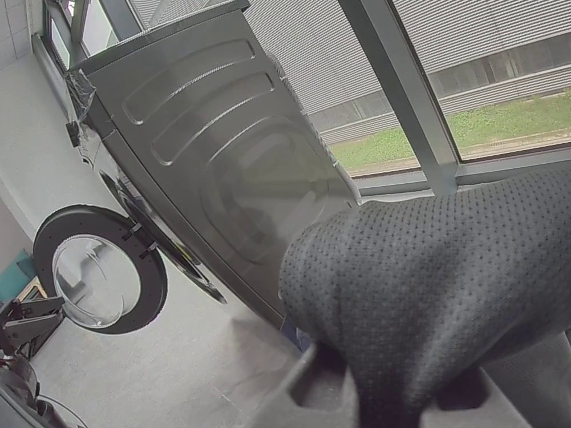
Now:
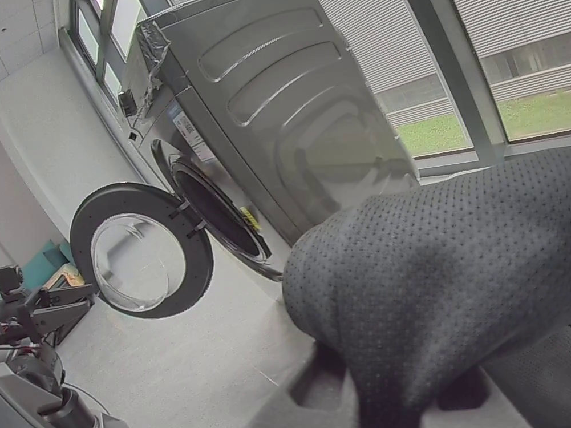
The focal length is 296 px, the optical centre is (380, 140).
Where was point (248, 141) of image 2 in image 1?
[172, 178]
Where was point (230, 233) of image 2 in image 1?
[175, 257]
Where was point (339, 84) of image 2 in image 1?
[271, 115]
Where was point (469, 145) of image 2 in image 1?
[416, 163]
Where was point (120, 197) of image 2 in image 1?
[76, 219]
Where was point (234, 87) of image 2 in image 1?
[159, 127]
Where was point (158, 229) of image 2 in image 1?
[113, 250]
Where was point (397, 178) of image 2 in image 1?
[335, 201]
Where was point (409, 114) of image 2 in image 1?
[363, 133]
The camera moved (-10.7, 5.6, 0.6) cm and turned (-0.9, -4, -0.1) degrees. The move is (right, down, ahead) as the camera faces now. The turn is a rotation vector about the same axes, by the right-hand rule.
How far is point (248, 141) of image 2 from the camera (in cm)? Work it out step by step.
In image 1: (172, 178)
Lens distortion: too large to triangulate
Depth by eye ≈ 45.4 cm
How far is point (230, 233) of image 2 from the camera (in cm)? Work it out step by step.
In image 1: (175, 257)
Lens distortion: too large to triangulate
Depth by eye ≈ 78.2 cm
